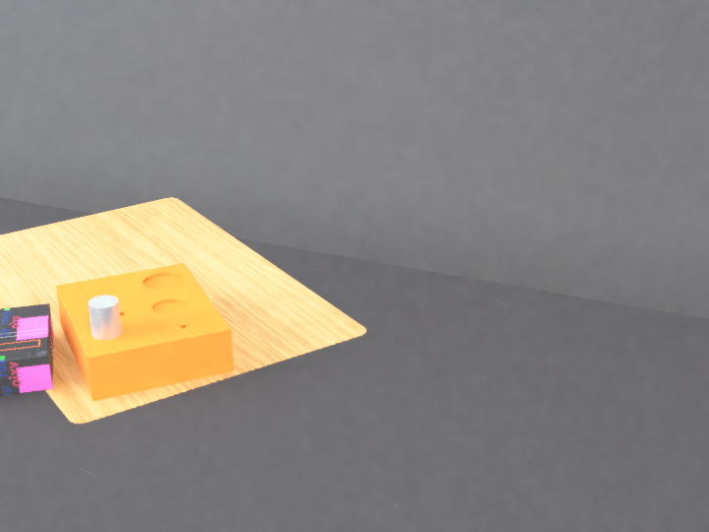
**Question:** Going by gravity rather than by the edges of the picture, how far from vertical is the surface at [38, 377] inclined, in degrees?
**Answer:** 0

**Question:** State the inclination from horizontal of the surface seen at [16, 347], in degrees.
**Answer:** 0

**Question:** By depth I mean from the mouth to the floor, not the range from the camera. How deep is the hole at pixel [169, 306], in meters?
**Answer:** 0.003

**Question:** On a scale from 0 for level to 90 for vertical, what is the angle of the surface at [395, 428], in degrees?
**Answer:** 0

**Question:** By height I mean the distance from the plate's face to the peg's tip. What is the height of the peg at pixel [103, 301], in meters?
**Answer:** 0.028

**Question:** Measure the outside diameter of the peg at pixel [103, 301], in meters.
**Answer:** 0.023

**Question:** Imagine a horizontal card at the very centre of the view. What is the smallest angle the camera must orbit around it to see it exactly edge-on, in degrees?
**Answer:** 24

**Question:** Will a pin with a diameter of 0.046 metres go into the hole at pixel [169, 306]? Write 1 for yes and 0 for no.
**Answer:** 0

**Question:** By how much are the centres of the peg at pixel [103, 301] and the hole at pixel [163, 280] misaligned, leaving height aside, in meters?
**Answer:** 0.101

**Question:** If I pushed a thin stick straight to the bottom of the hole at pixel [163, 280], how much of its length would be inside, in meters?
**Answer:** 0.003

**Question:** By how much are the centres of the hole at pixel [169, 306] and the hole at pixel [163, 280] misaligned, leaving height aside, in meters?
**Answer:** 0.052

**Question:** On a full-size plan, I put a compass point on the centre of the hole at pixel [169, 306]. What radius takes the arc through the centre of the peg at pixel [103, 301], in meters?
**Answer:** 0.063

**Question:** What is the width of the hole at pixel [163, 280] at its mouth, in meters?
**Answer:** 0.035

